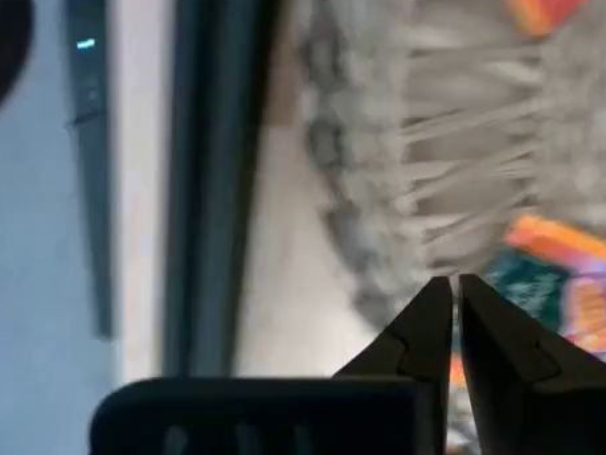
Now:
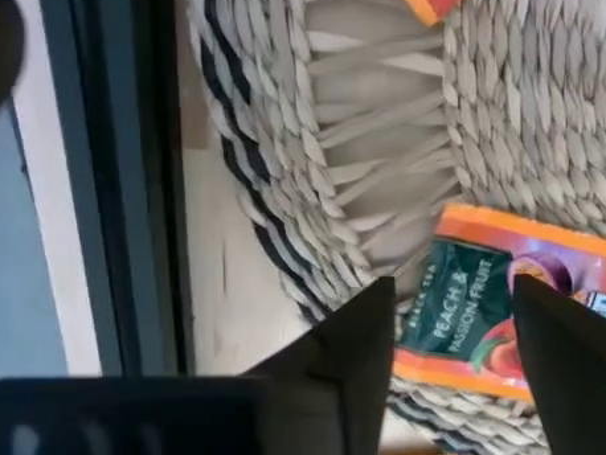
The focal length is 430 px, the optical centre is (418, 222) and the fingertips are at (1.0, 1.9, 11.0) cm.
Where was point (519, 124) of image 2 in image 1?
out of view
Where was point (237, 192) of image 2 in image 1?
[311, 175]
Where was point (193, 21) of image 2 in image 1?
[300, 6]
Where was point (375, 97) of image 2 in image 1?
[465, 98]
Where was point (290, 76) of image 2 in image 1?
[386, 69]
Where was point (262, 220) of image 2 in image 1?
[331, 204]
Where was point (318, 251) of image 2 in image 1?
[381, 243]
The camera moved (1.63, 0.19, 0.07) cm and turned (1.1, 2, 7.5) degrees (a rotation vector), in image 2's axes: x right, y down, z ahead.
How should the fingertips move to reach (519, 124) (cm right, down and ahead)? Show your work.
Match in image 1: out of view, so can't triangulate
Depth by eye ≈ 11.9 cm
Right of the camera = (x − centre x) × depth / focal length = (519 − 418) × 11.9 / 430 = 2.8 cm
Down from the camera = (y − centre y) × depth / focal length = (124 − 222) × 11.9 / 430 = -2.7 cm
Offset = (right, down, depth) − fingertips = (2.8, -2.7, 11.9) − (1.0, 1.9, 11.0) = (1.8, -4.6, 0.9) cm
Between the fingers? no
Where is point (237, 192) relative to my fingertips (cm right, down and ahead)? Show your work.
Match in image 1: (311, 175)
Lens distortion: small
Without the rotation = (311, 175) rotated by (-1.1, -2, -7.5) degrees = (290, 198)
Parallax in x = 290 − 237 = 53 px
Pixels from centre = 290 − 418 = -128 px
Depth = (focal length × move right − pixels from centre × move ahead) / parallax = (430 × 1.63 − (-128) × 0.07) / 53 = (700.9 − (-8.96)) / 53 = 709.86 / 53 = 13.4 cm
Right of the camera = (x − centre x) × depth / focal length = (237 − 418) × 13.4 / 430 = -5.6 cm
Down from the camera = (y − centre y) × depth / focal length = (192 − 222) × 13.4 / 430 = -0.9 cm
Offset = (right, down, depth) − fingertips = (-5.6, -0.9, 13.4) − (1.0, 1.9, 11.0) = (-6.6, -2.8, 2.4) cm
Between the fingers? no
